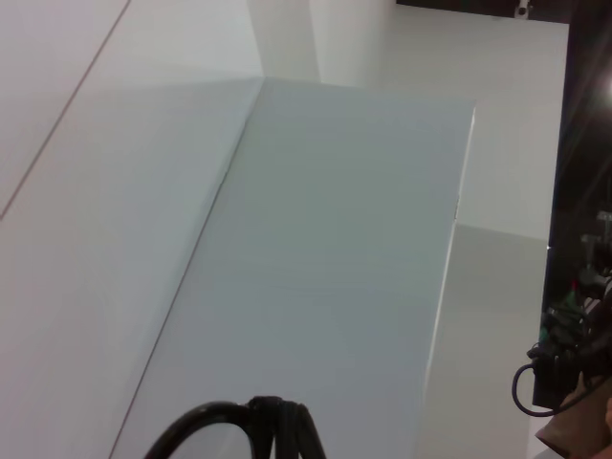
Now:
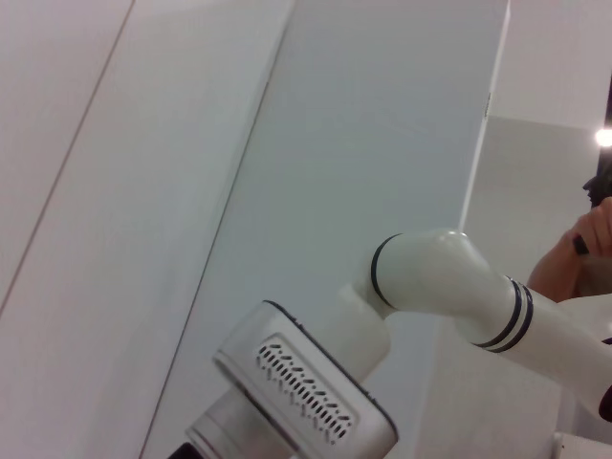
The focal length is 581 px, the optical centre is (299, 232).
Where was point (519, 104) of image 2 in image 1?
[468, 212]
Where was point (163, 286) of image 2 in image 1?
[91, 404]
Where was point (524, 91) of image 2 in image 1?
[472, 200]
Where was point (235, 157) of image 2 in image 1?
[188, 252]
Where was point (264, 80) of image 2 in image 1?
[223, 172]
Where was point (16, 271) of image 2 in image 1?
out of view
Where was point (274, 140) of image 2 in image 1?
[232, 235]
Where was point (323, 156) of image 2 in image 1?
[286, 255]
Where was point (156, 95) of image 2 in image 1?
[104, 179]
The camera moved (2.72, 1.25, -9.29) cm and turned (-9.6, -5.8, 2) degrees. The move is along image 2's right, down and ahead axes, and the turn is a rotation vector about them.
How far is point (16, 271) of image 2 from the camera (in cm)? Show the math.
Same point in image 1: out of view, so can't triangulate
Estimated depth ~ 57.7 cm
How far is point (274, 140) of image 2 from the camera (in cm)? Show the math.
Same point in image 1: (232, 235)
Lens distortion: small
With the camera's turn undone = (232, 235) rotated by (9.6, 5.8, -2) degrees = (289, 138)
Parallax in x = 289 - 274 = 15 px
Pixels from centre = 289 - 299 = -10 px
Depth = (focal length * move right - pixels from centre * move ahead) / parallax = (581 * 2.72 - (-10) * (-9.29)) / 15 = (1580.32 - 92.9) / 15 = 1487.42 / 15 = 99.2 cm
